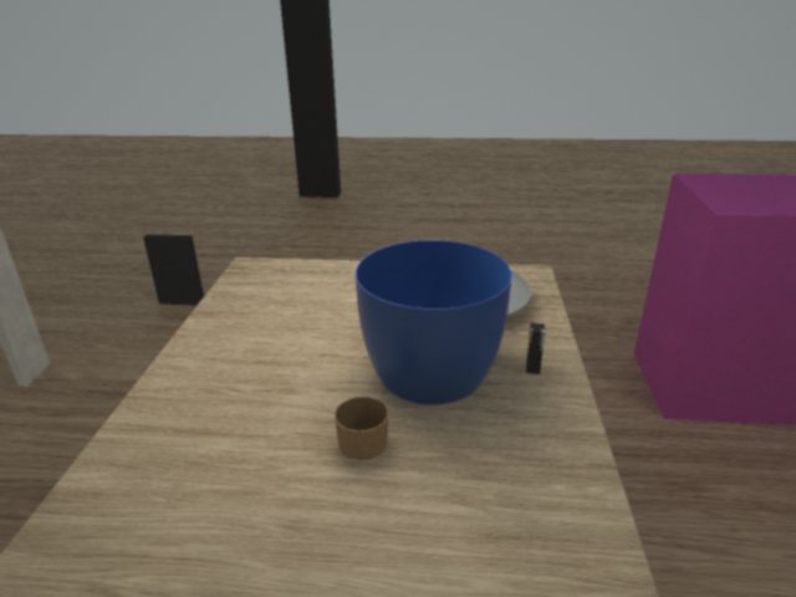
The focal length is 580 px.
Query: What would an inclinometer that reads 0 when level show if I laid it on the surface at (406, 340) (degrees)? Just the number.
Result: 87
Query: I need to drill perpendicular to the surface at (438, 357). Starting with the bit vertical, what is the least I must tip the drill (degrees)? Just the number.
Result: 84
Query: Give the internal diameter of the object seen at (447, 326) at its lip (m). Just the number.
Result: 0.248
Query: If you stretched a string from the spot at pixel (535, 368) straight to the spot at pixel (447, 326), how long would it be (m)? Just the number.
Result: 0.257
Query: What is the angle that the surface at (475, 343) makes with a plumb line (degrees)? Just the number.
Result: 4
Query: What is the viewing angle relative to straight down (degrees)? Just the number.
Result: 61
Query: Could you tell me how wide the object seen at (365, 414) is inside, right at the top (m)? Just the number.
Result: 0.075
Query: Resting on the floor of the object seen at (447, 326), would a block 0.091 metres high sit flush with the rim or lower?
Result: Yes
